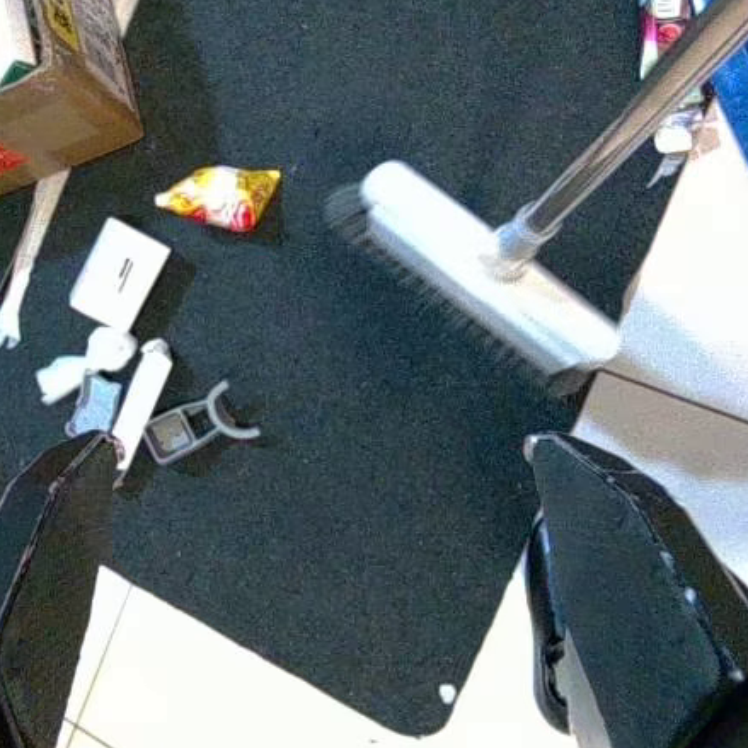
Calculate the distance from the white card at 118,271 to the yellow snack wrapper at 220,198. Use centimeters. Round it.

13 cm

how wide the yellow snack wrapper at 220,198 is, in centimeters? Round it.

6 cm

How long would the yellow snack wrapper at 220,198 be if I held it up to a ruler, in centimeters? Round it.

12 cm

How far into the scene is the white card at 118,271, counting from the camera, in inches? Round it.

28 in

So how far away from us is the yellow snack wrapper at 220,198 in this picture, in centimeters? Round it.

71 cm

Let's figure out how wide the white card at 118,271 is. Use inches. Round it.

3 in

